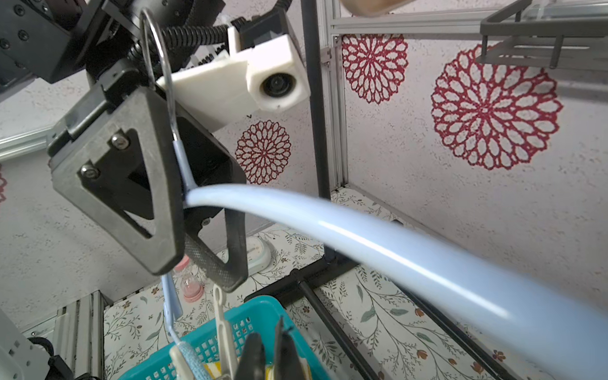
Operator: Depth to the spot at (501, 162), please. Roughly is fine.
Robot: 23in.
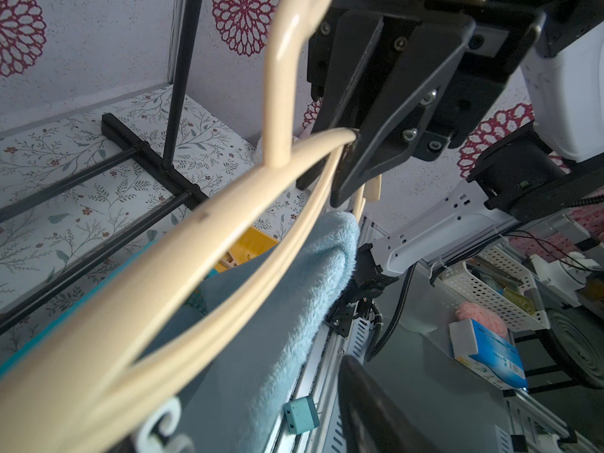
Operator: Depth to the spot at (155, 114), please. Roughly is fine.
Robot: 25in.
